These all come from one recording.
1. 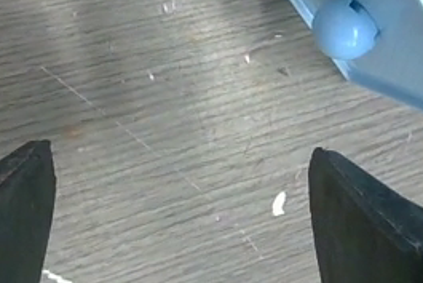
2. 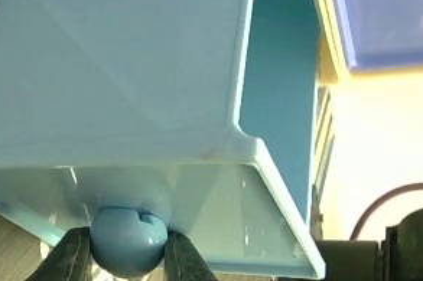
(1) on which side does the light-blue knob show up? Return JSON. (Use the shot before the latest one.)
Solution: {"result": "right"}
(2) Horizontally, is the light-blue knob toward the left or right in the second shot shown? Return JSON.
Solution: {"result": "left"}
